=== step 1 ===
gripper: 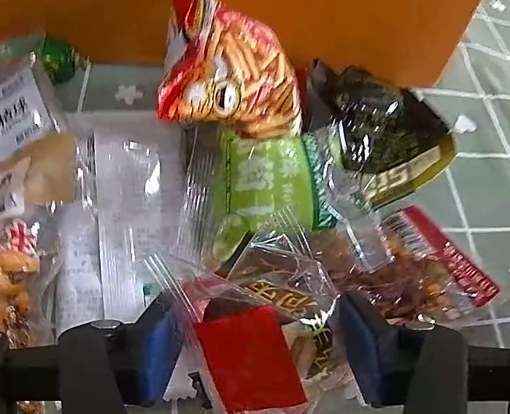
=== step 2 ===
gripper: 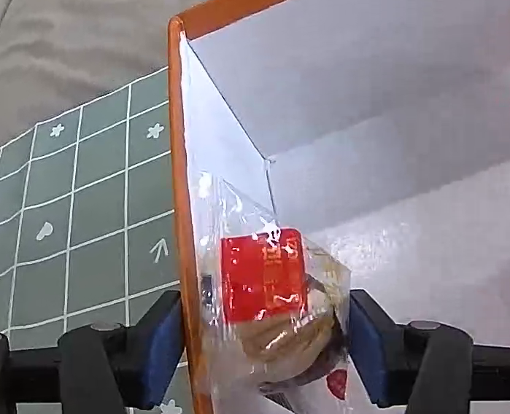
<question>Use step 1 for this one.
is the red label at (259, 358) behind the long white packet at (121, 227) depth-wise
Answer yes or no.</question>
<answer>No.</answer>
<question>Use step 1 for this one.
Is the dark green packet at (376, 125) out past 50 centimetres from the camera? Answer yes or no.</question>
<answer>No.</answer>
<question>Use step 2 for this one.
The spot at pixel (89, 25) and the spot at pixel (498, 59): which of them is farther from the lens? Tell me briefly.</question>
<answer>It's the spot at pixel (89, 25).</answer>
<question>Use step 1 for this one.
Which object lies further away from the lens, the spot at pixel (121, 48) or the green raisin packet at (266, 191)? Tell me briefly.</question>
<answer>The spot at pixel (121, 48) is the farther one.</answer>
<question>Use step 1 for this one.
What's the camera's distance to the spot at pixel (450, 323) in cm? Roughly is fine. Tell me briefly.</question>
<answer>21 centimetres or so.</answer>
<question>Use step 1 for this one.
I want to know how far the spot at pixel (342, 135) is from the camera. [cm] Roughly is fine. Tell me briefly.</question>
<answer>24 centimetres.</answer>
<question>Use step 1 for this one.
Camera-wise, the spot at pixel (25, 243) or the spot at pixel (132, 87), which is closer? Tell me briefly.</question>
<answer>Closer: the spot at pixel (25, 243)</answer>
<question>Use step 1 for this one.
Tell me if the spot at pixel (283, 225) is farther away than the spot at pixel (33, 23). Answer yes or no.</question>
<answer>No.</answer>
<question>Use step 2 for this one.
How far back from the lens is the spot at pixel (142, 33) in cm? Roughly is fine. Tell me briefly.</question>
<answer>Approximately 44 centimetres.</answer>
